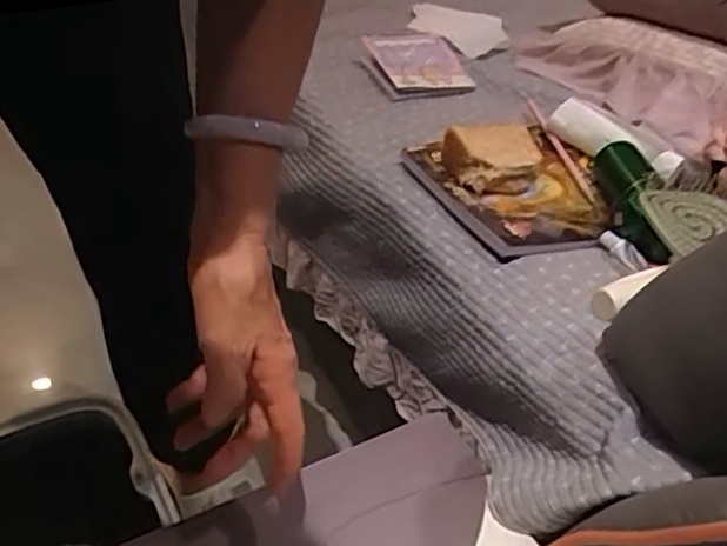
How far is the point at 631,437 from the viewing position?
1.546 ft

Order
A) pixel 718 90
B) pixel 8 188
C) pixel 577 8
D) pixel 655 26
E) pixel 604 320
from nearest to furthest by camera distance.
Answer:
pixel 604 320
pixel 718 90
pixel 655 26
pixel 8 188
pixel 577 8

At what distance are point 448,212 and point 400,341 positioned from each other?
0.142 m

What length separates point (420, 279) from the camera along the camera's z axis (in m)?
0.647

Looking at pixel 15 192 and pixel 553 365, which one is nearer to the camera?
pixel 553 365

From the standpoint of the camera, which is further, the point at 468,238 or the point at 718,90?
the point at 718,90

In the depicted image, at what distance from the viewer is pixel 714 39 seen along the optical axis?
70.6 centimetres

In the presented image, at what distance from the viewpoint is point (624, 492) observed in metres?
0.447

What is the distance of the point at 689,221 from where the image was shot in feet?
1.864

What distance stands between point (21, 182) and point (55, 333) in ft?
0.857

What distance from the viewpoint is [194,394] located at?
0.451 m

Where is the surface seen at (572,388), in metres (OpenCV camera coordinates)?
(0.146, 0.081, 0.511)

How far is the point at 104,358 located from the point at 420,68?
0.715 metres

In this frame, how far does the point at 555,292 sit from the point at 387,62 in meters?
0.368

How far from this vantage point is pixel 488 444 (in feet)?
1.967

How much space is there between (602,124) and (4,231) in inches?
37.45

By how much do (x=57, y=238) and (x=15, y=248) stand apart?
65 millimetres

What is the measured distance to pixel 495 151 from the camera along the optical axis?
2.106ft

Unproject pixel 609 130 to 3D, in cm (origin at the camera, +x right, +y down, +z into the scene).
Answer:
(23.3, -13.5, 68.8)

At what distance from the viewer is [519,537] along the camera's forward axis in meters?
0.506

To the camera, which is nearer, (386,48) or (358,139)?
(358,139)

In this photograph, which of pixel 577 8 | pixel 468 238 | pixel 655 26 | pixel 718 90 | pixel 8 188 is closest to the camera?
pixel 468 238

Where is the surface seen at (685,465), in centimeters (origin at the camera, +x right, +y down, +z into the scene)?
(19.7, 11.8, 44.6)
